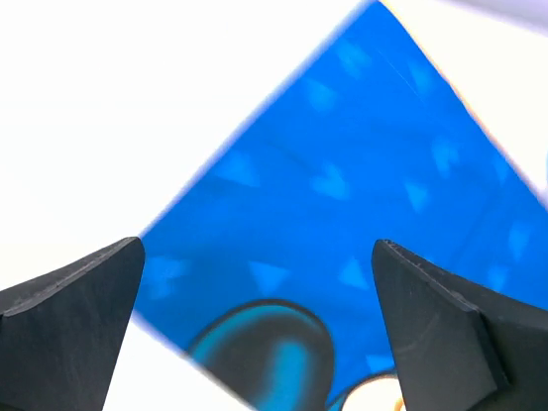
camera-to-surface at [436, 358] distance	9.1 cm
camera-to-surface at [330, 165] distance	39.0 cm
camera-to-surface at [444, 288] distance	9.3 cm
